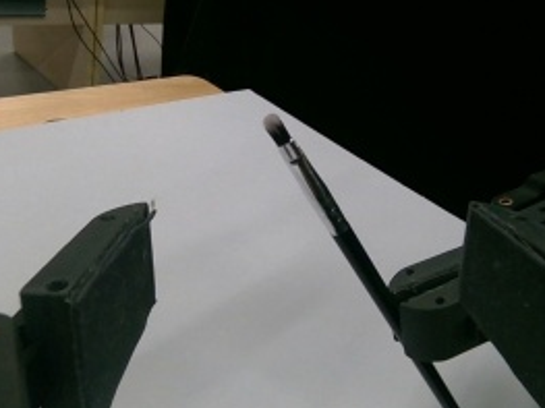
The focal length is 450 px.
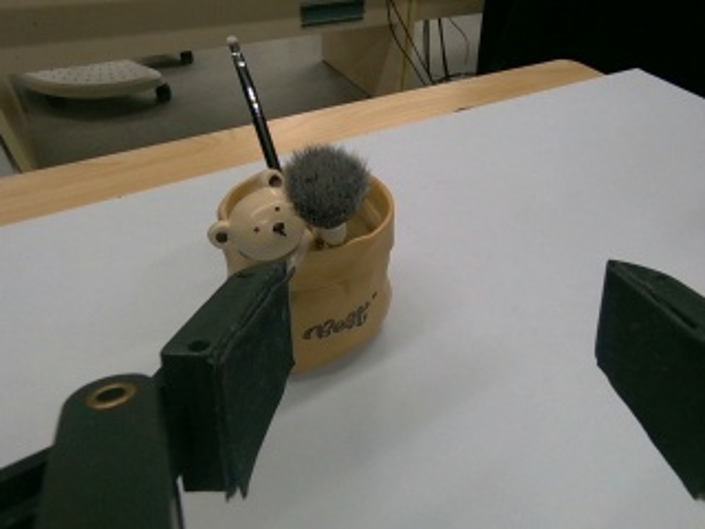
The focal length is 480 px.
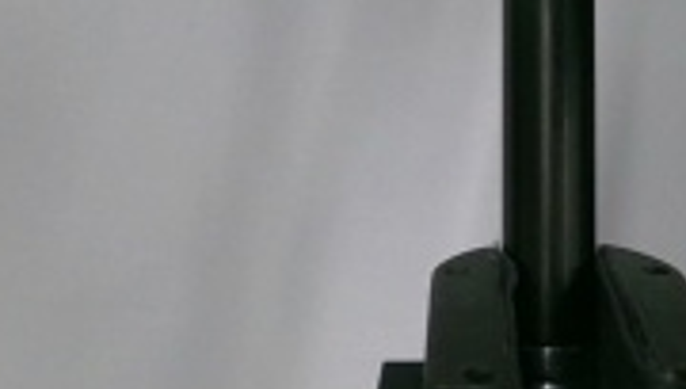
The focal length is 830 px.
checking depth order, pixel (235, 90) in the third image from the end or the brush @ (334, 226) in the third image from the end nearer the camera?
The brush @ (334, 226) in the third image from the end

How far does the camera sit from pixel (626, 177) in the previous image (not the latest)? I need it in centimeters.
39 centimeters

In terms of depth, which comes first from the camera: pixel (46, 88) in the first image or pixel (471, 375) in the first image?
Pixel (471, 375) in the first image

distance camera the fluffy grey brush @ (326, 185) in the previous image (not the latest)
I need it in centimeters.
14 centimeters

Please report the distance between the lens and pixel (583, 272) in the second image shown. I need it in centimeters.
30 centimeters

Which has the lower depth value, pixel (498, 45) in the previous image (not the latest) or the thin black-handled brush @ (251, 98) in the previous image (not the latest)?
The thin black-handled brush @ (251, 98) in the previous image (not the latest)

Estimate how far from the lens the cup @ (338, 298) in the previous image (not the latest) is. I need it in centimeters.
21 centimeters

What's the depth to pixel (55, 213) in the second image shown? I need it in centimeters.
36 centimeters

